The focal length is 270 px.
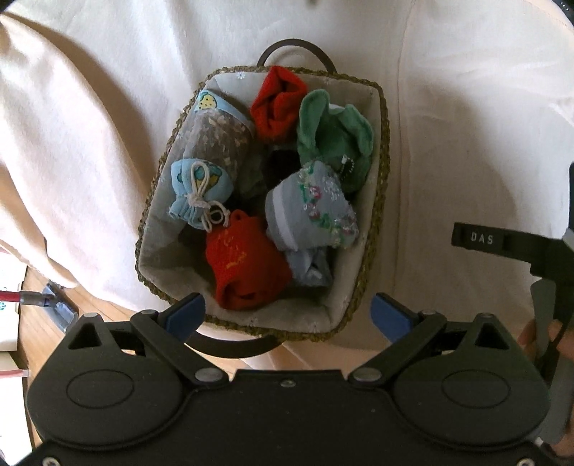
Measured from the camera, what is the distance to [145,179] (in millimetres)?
268

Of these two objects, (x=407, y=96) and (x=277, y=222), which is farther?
(x=407, y=96)

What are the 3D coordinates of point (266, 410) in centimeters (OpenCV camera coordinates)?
(-0.5, 3.9, 5.1)

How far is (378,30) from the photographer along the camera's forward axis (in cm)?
27.1

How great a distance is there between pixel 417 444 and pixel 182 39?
36.1 centimetres

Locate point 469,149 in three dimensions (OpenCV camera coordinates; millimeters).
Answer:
(225, -111, 265)

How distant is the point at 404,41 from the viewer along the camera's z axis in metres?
0.273

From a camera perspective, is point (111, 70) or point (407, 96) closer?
point (111, 70)

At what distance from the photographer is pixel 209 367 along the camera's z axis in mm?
64

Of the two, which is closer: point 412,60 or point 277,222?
point 277,222

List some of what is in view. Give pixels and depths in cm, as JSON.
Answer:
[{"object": "woven olive basket", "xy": [379, 201], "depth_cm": 18.8}]

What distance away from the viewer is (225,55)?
0.263m

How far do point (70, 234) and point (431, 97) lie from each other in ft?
1.589

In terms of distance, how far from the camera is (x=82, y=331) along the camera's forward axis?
72 mm

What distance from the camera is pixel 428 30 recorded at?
0.268 m

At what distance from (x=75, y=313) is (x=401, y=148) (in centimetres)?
100.5

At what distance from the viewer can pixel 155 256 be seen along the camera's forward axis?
0.688 ft

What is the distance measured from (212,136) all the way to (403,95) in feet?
0.801
